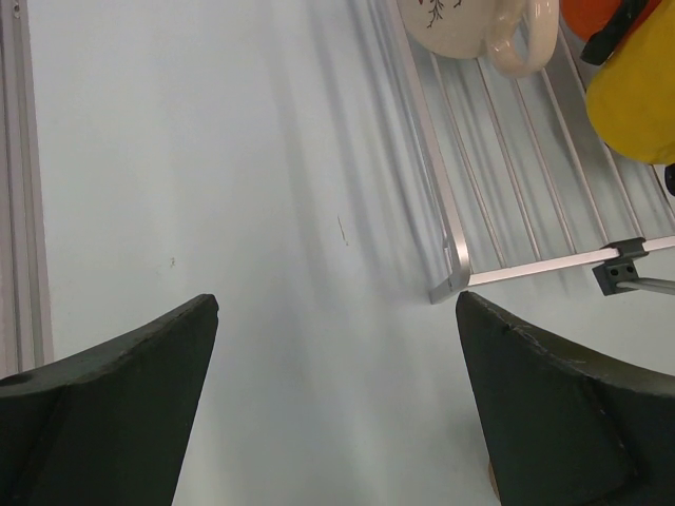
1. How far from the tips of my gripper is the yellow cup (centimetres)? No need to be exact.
24 cm
